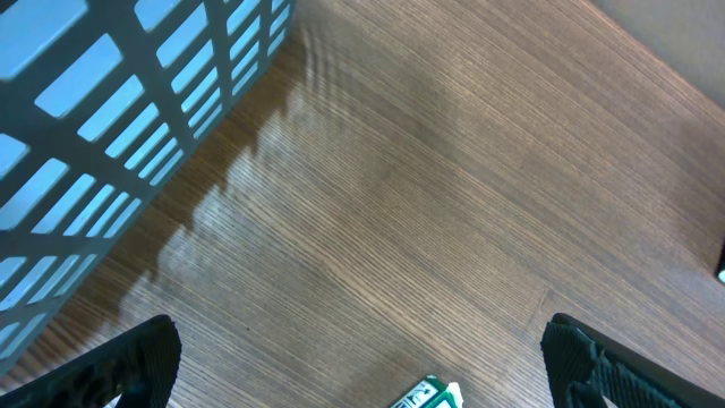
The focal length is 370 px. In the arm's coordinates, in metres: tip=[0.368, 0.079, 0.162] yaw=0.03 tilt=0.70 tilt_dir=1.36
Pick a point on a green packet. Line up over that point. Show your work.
Green packet: at (442, 391)
Going straight down, the gripper lands at: (312, 304)
Offset right in the image ≈ 0.084 m
Offset up in the image ≈ -0.055 m
Image right, in the arm's axes = (cos(yaw), sin(yaw)) = (cos(0.03), sin(0.03)) = (1.000, 0.030)
Image up, in the arm's axes = (-sin(yaw), cos(yaw)) = (-0.030, 1.000)
Move = offset right × image right + offset up × image up = 0.084 × (1.000, 0.030) + (-0.055) × (-0.030, 1.000) = (0.086, -0.052) m
Goal = tip + move = (0.368, 0.079) + (0.086, -0.052) = (0.454, 0.027) m
Length of the move = √(0.086² + (-0.052)²) = 0.100 m
Already lined up (within 0.02 m)? 0.100 ≥ 0.02, so no
